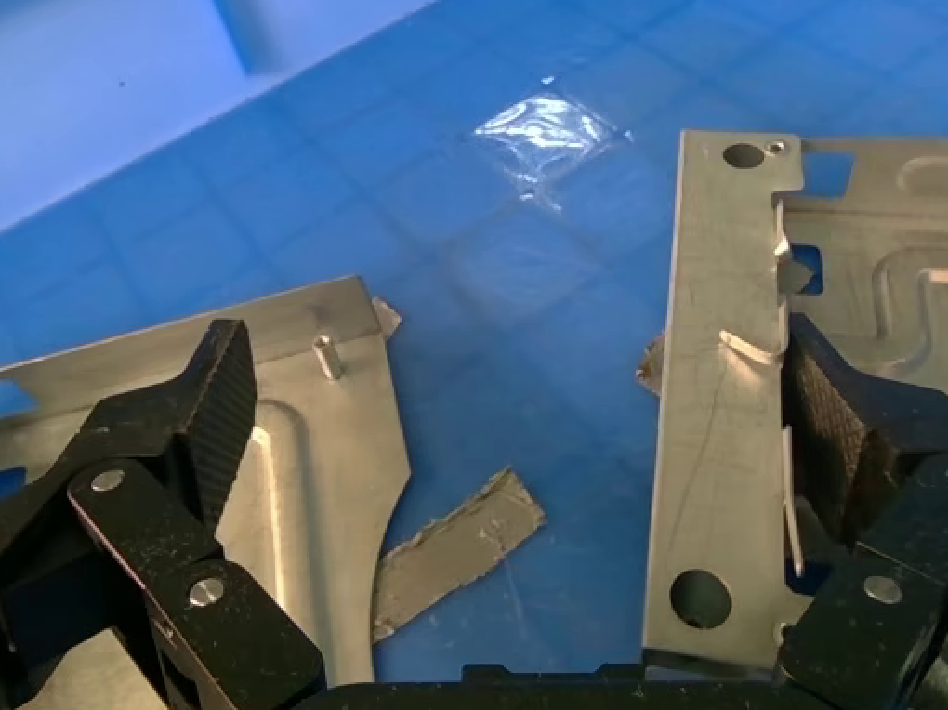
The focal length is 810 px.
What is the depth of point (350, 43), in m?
0.262
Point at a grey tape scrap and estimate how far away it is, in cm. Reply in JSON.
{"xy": [456, 532], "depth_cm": 14.9}
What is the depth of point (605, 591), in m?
0.138
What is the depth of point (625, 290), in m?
0.178
